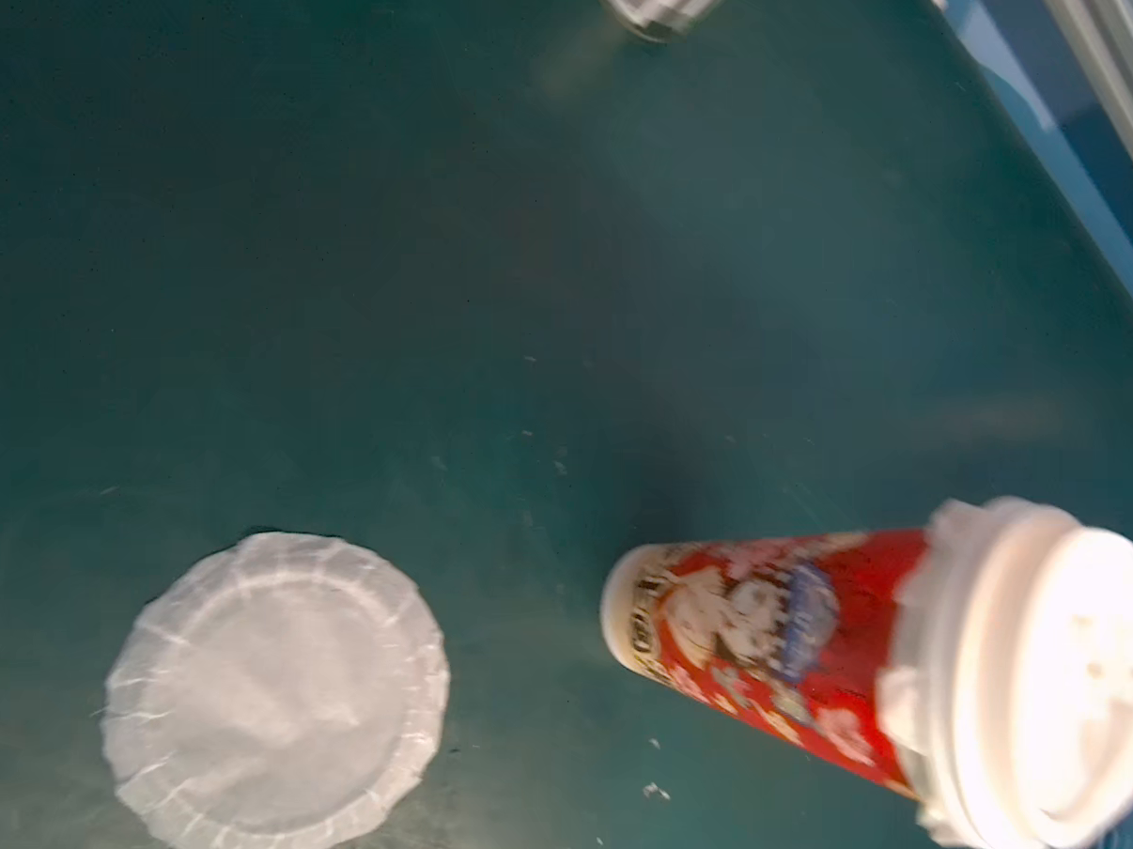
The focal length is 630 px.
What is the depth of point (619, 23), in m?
0.295
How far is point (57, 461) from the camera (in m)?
0.194
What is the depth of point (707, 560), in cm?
24.7
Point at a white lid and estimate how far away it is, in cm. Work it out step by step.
Position in the image: (277, 685)
Edges: (175, 583), (379, 822)
Span in pixels = sqrt((379 - 175)^2 + (822 - 583)^2) = 314 px
Actual span ≈ 11.1 cm
Distance from the camera = focal length * actual span / span in pixels = 630 * 11.1 / 314 = 22.3 cm
